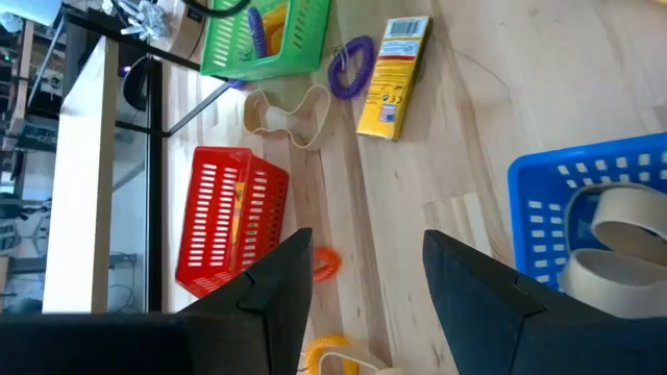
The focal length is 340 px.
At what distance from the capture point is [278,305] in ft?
0.217

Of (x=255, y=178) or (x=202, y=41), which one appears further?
(x=202, y=41)

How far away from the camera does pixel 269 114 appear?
383 mm

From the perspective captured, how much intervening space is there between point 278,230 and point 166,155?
33.3 cm

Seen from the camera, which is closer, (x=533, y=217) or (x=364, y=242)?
(x=533, y=217)

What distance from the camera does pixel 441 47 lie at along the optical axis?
0.250m

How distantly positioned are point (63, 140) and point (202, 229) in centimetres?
23.2

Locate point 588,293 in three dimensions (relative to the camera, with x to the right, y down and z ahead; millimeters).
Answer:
(104, 43, 137)

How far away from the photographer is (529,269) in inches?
5.84

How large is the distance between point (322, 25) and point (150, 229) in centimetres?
41.8

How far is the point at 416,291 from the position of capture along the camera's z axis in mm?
243

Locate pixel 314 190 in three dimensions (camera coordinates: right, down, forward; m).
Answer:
(-0.021, 0.000, 0.323)

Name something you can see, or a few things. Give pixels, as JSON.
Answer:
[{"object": "tan band", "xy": [287, 115]}]

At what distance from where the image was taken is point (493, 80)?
0.727ft

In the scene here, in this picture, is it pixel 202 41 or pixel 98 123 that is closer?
pixel 98 123

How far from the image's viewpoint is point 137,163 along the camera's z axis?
601 millimetres

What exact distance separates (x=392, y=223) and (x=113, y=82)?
0.306m

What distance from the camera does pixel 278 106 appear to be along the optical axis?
0.373 m
